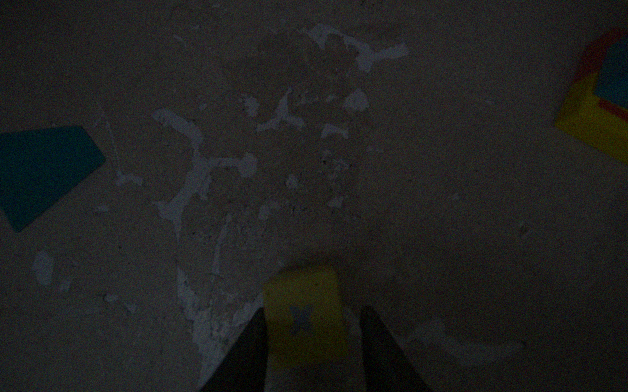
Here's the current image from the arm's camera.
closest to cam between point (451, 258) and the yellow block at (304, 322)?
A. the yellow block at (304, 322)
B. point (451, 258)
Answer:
A
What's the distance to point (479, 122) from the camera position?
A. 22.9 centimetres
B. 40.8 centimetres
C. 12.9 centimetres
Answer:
C
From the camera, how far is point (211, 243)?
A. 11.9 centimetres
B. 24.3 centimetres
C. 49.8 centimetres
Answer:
A
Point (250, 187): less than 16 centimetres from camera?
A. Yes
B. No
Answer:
A
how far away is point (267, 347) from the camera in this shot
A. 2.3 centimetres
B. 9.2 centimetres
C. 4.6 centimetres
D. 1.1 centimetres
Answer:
B
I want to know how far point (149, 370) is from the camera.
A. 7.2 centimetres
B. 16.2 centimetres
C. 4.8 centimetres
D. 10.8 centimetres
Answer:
D
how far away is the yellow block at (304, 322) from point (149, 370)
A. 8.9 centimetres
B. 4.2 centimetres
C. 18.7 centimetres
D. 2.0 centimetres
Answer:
A
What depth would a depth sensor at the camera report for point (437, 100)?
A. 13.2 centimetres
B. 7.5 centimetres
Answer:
A
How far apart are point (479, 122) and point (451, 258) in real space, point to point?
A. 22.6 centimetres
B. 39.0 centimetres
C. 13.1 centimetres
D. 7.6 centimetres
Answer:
D
